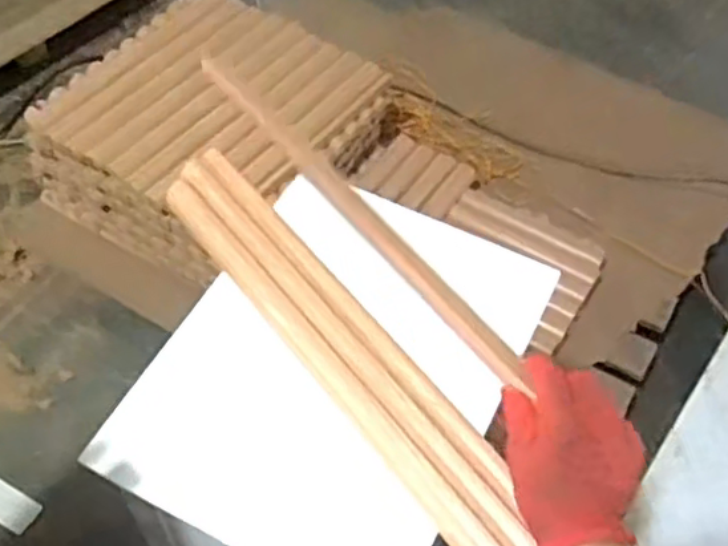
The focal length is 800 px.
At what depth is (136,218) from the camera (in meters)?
1.571

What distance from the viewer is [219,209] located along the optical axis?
2.630ft

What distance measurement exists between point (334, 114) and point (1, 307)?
0.811 metres

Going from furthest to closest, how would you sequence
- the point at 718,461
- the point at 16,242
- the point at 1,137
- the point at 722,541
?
the point at 1,137 > the point at 16,242 > the point at 718,461 > the point at 722,541

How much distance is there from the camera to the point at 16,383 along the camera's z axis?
5.319 ft

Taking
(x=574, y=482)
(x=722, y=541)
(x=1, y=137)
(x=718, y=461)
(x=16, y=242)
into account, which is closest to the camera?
(x=574, y=482)

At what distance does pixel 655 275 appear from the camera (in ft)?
5.604

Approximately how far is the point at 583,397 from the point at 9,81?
80.05 inches

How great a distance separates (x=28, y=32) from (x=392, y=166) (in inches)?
43.05

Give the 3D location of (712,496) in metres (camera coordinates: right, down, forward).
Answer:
(0.603, 0.390, 1.382)

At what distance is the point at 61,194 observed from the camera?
164.4 cm

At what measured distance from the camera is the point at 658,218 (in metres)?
1.974

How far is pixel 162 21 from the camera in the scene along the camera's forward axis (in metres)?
1.773

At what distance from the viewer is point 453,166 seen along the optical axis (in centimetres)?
175.8

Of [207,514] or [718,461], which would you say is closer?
[207,514]

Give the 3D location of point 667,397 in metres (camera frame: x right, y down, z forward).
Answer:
(0.638, 0.268, 1.693)

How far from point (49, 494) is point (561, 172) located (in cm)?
133.8

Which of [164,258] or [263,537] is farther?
[164,258]

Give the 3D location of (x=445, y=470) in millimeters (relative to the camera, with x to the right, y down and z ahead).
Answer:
(67, 167, 658)

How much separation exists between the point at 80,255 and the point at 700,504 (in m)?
1.380

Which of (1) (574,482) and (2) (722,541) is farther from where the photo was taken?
(2) (722,541)

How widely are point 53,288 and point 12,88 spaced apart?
2.485ft

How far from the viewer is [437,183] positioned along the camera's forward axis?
1.742m
